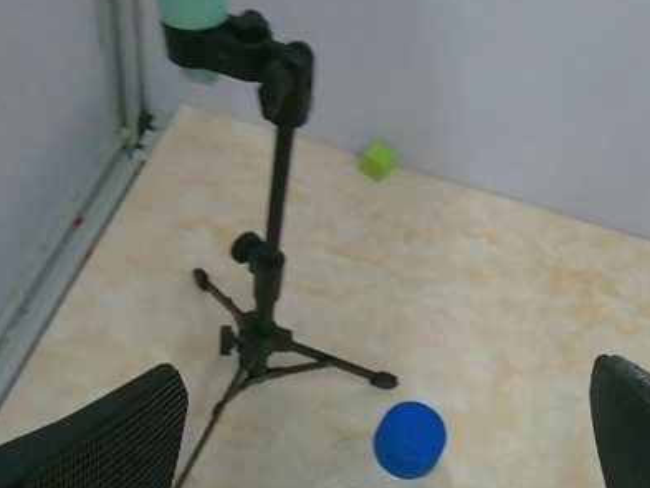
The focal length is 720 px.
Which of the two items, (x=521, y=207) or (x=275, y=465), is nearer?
(x=275, y=465)

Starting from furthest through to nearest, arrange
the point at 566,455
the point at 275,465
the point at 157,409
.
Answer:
the point at 566,455
the point at 275,465
the point at 157,409

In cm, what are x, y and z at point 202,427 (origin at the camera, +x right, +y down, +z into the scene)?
(-9.0, 13.7, 53.6)

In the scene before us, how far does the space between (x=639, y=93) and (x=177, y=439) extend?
1.954ft

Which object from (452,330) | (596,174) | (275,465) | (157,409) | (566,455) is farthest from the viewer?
(596,174)

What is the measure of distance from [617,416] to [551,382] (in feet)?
1.67

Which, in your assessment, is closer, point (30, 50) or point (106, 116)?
point (30, 50)

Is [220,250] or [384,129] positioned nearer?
[220,250]

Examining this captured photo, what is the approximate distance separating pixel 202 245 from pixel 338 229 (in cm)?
12.7

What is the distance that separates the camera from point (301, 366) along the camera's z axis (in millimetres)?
560

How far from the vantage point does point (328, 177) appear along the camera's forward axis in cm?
72.6

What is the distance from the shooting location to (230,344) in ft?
1.68

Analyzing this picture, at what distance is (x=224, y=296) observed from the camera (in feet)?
1.91

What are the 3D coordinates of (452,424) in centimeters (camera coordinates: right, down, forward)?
(10.3, 14.6, 56.5)

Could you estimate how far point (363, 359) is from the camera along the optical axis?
593 mm

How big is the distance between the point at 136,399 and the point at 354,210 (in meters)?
0.59

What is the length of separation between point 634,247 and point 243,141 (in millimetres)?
420

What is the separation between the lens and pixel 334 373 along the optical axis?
1.908 feet

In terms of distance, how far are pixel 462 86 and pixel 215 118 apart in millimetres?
257

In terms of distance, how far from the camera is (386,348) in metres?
0.60

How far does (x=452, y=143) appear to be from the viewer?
28.24 inches

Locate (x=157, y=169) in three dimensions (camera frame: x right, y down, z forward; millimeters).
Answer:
(-156, -70, 699)

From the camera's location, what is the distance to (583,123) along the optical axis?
66.0 centimetres
